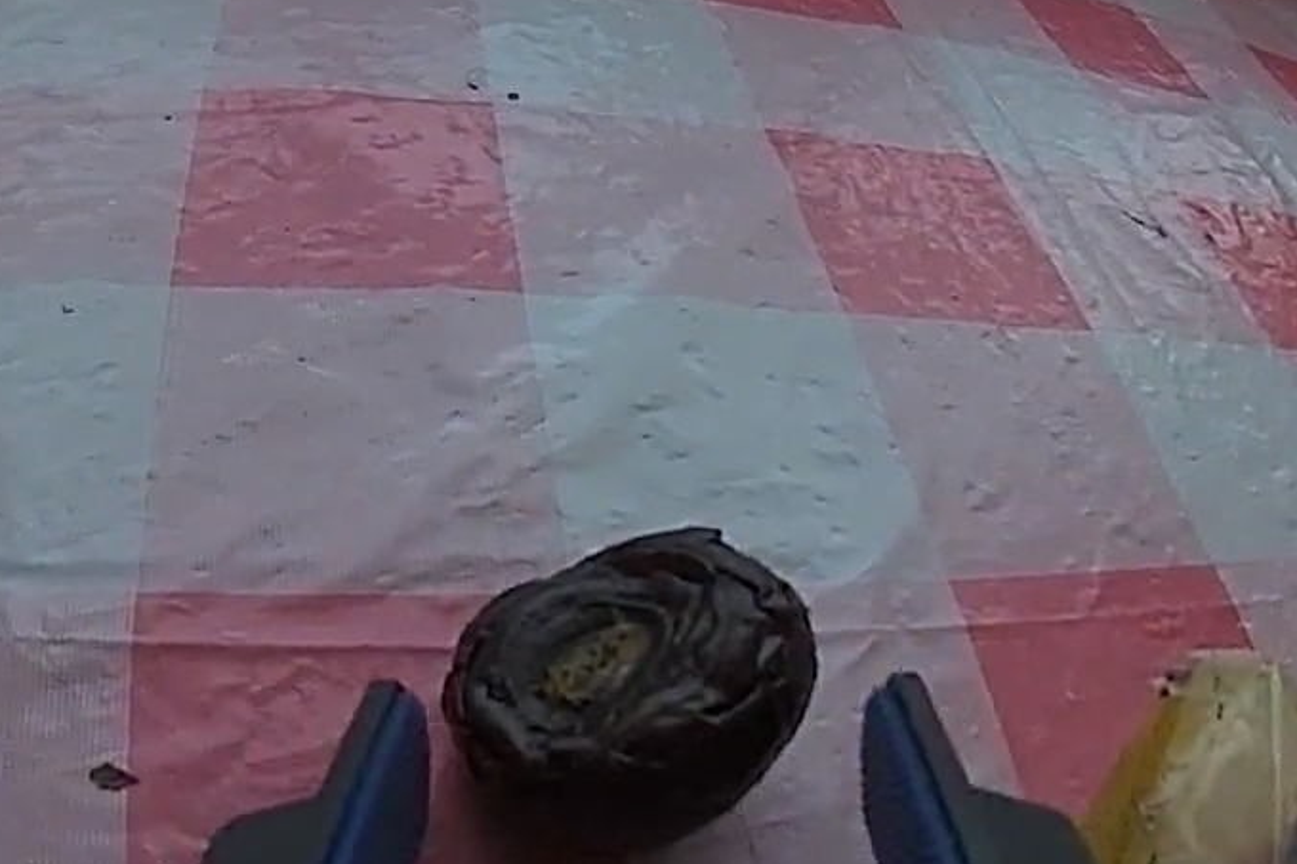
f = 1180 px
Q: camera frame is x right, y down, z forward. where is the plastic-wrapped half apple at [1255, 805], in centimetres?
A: (7.0, 4.5, 11.8)
